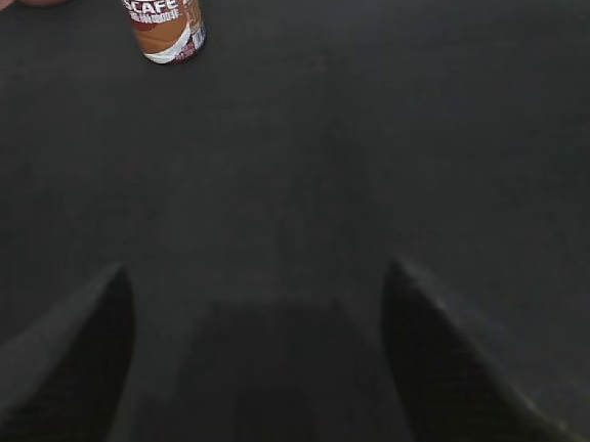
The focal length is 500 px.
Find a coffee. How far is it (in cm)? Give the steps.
Pixel: (158, 14)
Opposite edges: (130, 18), (197, 1)
Apparent size = √((197 − 130)² + (18 − 1)²) = 69 px
Actual size ≈ 4.4 cm
Depth = focal length × actual size / apparent size = 500 × 4.4 / 69 = 31.9 cm
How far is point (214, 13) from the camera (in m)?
0.382
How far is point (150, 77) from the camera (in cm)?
35.1
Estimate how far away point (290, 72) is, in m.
0.338
